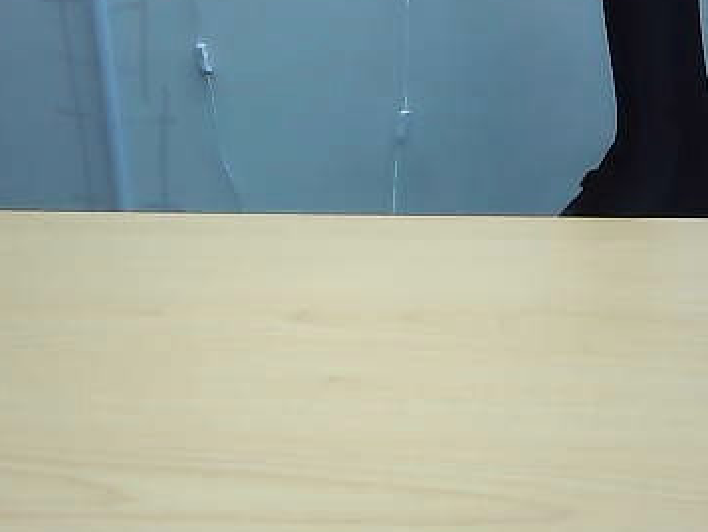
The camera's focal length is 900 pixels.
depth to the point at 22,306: 59.1 cm
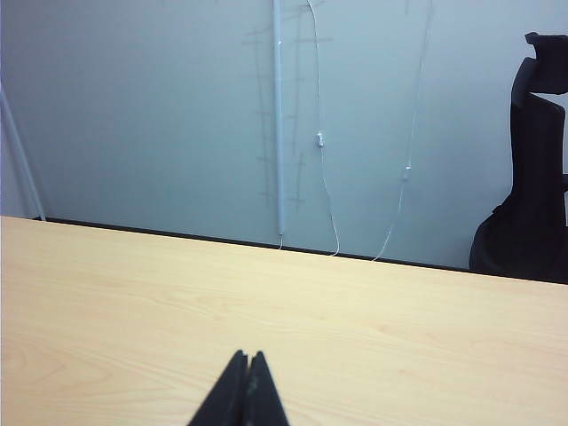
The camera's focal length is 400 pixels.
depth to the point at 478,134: 184.0 cm
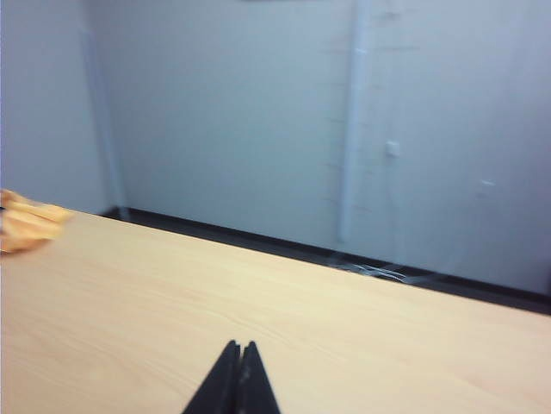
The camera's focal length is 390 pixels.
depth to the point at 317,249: 239.1 cm
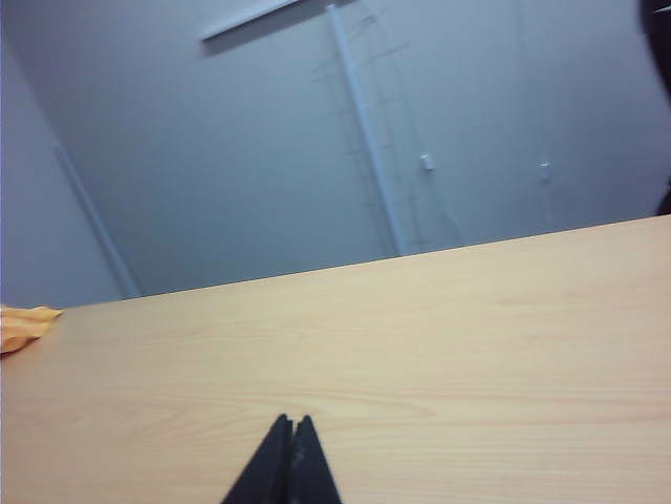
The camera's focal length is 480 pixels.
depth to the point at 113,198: 256.8 cm
